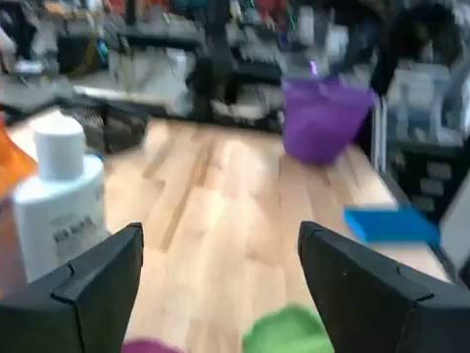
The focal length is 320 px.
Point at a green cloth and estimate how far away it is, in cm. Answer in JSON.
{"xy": [288, 331], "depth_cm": 27.0}
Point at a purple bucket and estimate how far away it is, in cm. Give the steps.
Pixel: (327, 106)
Edges: (285, 121), (360, 124)
Span in pixels = √((360 - 285)² + (124 - 121)²) = 75 px
True span ≈ 12.7 cm
Distance from the camera = focal length × true span / span in pixels = 320 × 12.7 / 75 = 54.2 cm
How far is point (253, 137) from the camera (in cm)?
69.9
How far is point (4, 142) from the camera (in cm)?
17.4
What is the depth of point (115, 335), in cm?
7.9
